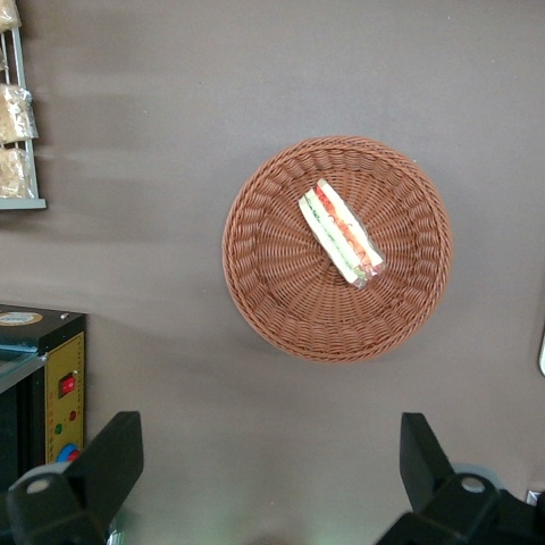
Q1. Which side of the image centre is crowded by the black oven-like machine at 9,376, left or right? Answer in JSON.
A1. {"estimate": "left"}

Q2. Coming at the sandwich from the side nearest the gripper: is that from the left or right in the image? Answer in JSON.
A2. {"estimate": "left"}

